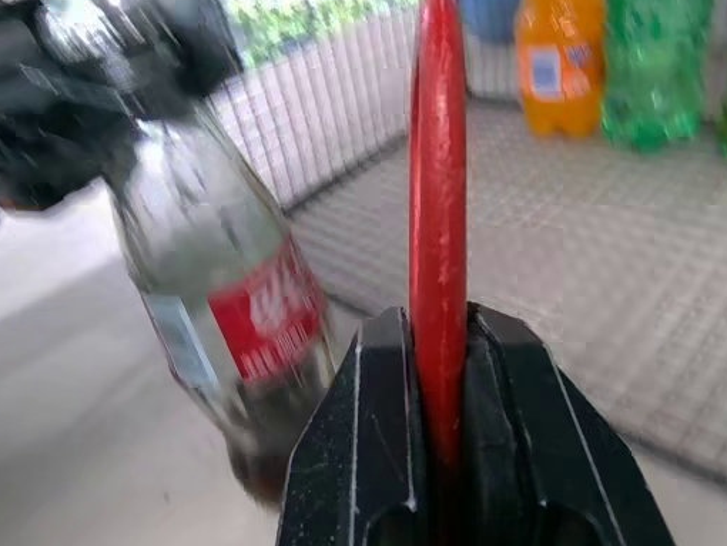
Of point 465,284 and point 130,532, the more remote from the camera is point 130,532.
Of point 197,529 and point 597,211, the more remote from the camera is point 597,211.
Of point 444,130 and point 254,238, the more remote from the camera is point 254,238.
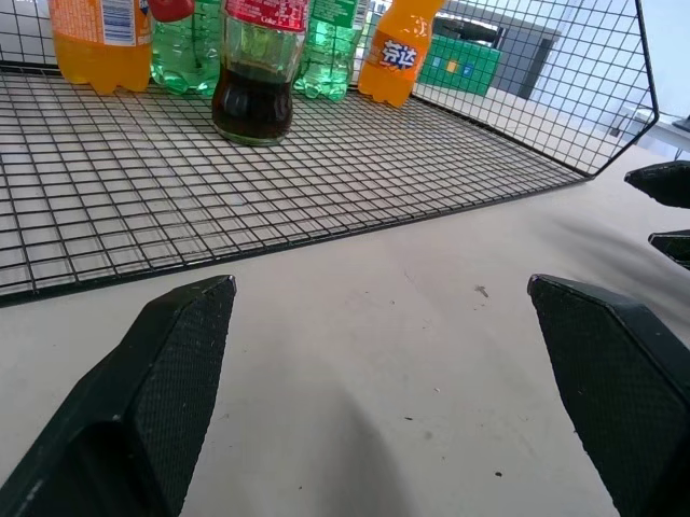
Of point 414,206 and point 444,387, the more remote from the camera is point 414,206.
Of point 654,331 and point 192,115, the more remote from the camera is point 192,115.
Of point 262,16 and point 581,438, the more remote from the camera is point 262,16.
